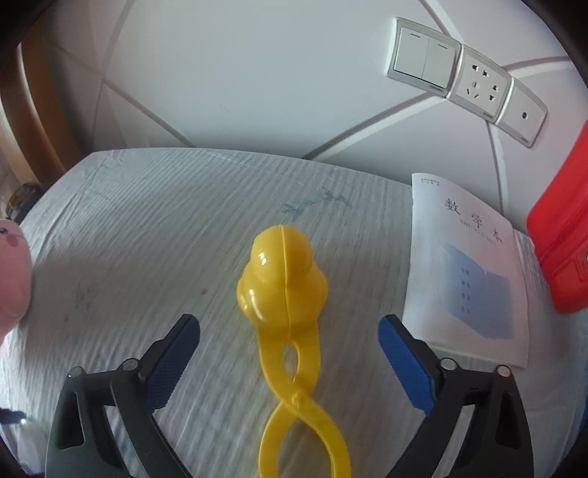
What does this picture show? A wide-angle view of a gripper's two open fingers reaching towards a yellow scissor-handled tool on a pale surface, with a paper booklet to the right and wall sockets behind.
Depth to the exercise book at (467, 265), please. Answer in mm. Roughly is fine. Digits only. 149
Length of the straight line joining the exercise book at (467, 265) and pixel (283, 241)? Answer in mm. Roughly is fine. Digits only. 161
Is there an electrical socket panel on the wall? Yes, at the upper right.
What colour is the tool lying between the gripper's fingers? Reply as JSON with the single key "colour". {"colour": "yellow"}
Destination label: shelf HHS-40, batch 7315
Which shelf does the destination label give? The label gives shelf HHS-40.
